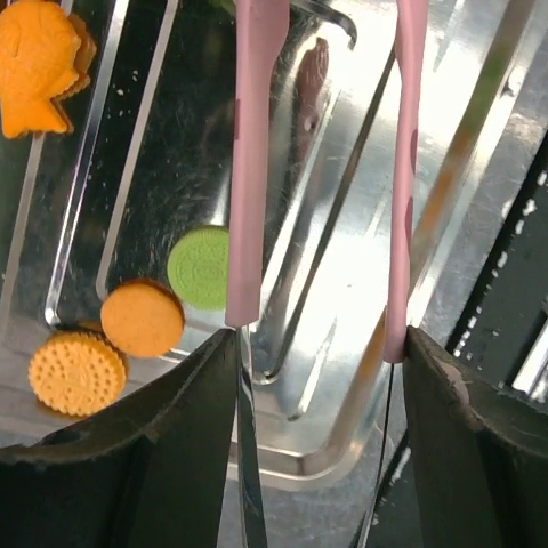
Q1. Is the orange sandwich biscuit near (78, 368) more or less of a hazard to an arm working on the right side of the view than to one on the left?
A. less
B. more
A1. A

Q2. Would you need to add to the orange fish-shaped cake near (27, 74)'s x-coordinate to reach the centre's x?
A. no
B. yes
A2. B

Q3. Starting from the centre of the picture, which direction leads away from the orange fish-shaped cake, right or left?
A. right
B. left
A3. A

Q4. To centre the orange sandwich biscuit by extending the frame, which side should I extend, right or left?
A. left
B. right
A4. A

Q5. Which is safer from a crop that removes the top part of the photo, the orange fish-shaped cake or the orange sandwich biscuit?
A. the orange fish-shaped cake
B. the orange sandwich biscuit
A5. B

Q6. If you swept your eyes down from the top edge of the picture, which of the orange sandwich biscuit or the orange fish-shaped cake would you come to first?
A. the orange fish-shaped cake
B. the orange sandwich biscuit
A6. A

